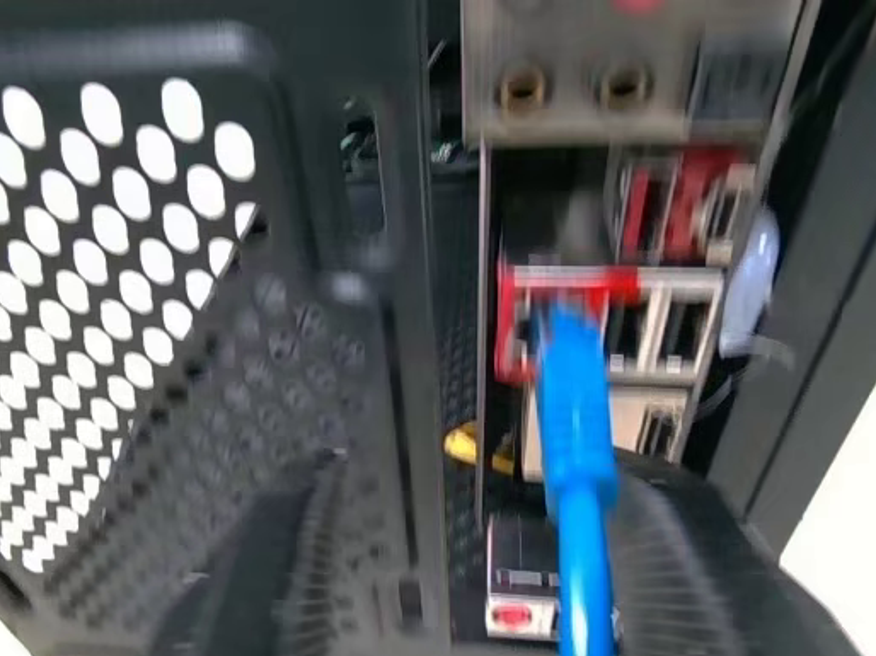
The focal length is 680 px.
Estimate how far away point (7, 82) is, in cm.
9.9
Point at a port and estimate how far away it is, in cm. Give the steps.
Position in the image: (687, 319)
Opposite edges: (676, 370), (690, 302)
Size in the image = sqrt((690 - 676)^2 + (370 - 302)^2) = 69 px
True size ≈ 1.1 cm
Distance from the camera = focal length * true size / size in the image = 680 * 1.1 / 69 = 10.8 cm
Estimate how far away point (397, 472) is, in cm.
14.1
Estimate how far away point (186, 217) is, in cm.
11.0
